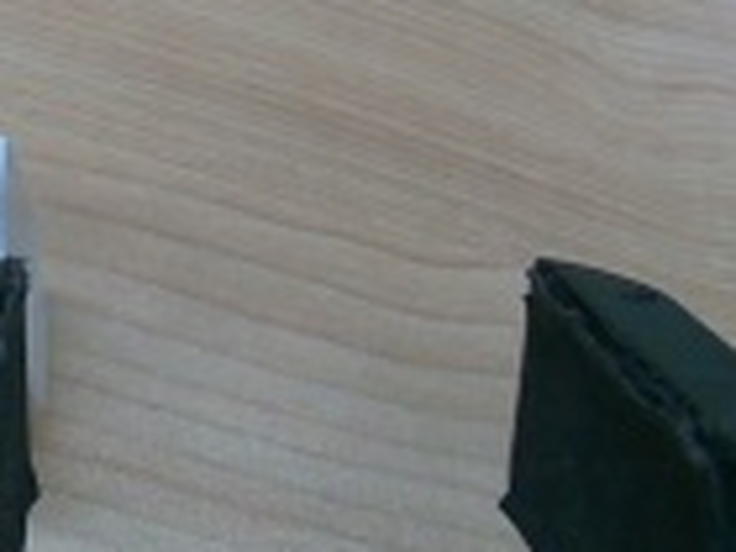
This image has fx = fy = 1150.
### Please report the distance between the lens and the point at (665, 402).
About 8 centimeters from the camera.

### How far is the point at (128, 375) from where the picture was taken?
Roughly 16 centimeters from the viewpoint.

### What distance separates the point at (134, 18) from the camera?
Close to 20 centimeters.

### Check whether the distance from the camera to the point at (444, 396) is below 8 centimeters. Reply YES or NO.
NO

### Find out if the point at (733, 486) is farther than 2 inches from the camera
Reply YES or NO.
YES

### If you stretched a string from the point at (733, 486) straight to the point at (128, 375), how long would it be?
Best guess: 11 centimeters.

